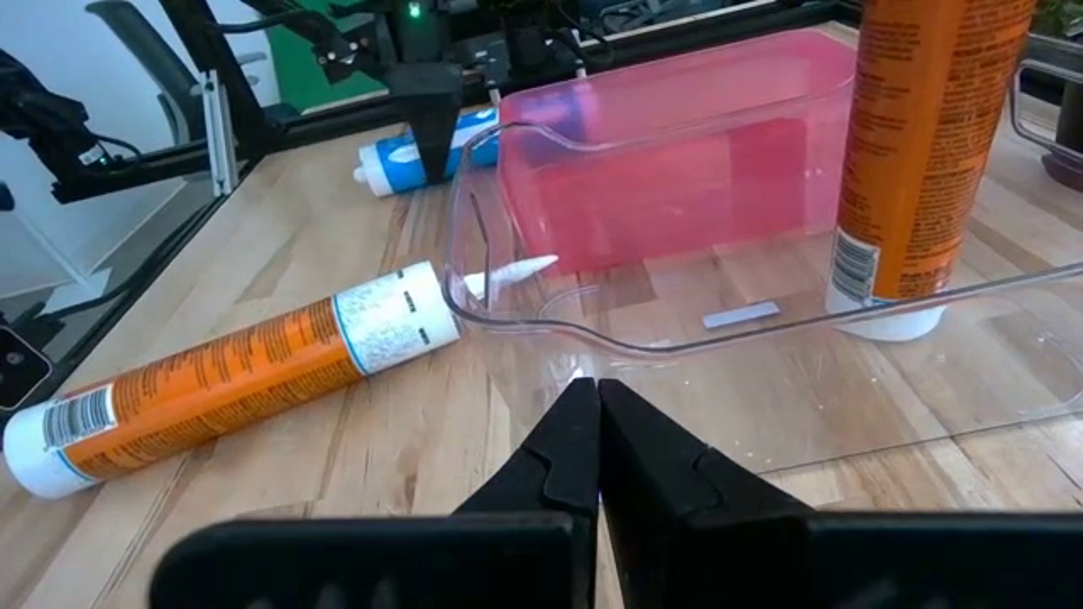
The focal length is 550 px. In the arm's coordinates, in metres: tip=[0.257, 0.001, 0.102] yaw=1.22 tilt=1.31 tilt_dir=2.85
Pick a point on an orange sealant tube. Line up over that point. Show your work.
Orange sealant tube: pixel (88, 437)
Going straight down, the gripper lands: below the picture
Gap right in the picture ~ -0.247 m
Gap up in the picture ~ 0.094 m
Picture right, in the arm's axes = (cos(yaw), sin(yaw)) = (cos(1.22), sin(1.22)) = (0.344, 0.939)
Picture up, in the arm's axes = (-sin(yaw), cos(yaw)) = (-0.939, 0.344)
Move = gap right * picture right + gap up * picture up = -0.247 * (0.344, 0.939) + 0.094 * (-0.939, 0.344) = (-0.173, -0.200) m
Target = tip + move = (0.257, 0.001) + (-0.173, -0.200) = (0.084, -0.199) m
Length of the move = sqrt((-0.173)**2 + (-0.200)**2) = 0.264 m
Lined up to begin with (within 0.02 m)? 0.264 >= 0.02, so no
